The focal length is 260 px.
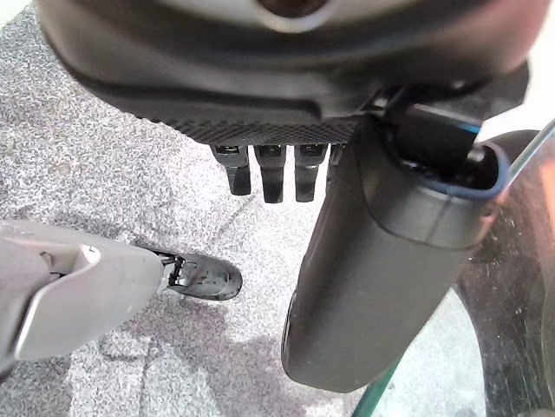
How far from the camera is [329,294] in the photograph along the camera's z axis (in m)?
0.065

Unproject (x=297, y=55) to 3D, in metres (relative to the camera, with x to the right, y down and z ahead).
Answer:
(0.001, -0.029, 0.047)

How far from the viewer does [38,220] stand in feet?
1.324

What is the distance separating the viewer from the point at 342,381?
88mm

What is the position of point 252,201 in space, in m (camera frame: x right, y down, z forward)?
(-0.071, -0.033, 0.504)

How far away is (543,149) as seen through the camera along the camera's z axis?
0.766 feet

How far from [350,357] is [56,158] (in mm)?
546

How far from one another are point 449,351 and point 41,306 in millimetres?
682

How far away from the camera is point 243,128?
3.22 inches

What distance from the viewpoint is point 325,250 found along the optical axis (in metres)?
0.063

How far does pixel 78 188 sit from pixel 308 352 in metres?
0.500

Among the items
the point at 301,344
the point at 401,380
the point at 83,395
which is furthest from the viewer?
the point at 401,380

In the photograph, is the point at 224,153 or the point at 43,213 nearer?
the point at 224,153

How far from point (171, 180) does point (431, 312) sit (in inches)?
18.99

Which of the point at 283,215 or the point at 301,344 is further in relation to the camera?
the point at 283,215

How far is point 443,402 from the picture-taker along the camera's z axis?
1.761ft

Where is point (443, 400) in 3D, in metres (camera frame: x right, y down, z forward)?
(0.318, 0.372, 0.538)

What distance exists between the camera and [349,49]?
4.5 cm

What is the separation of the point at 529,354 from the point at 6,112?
2.392 ft

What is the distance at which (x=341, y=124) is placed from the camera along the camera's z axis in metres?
0.076

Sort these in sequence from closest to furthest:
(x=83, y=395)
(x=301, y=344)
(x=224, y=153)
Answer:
1. (x=301, y=344)
2. (x=224, y=153)
3. (x=83, y=395)

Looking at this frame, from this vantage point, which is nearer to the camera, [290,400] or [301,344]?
[301,344]

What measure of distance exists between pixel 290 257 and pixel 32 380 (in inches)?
17.03
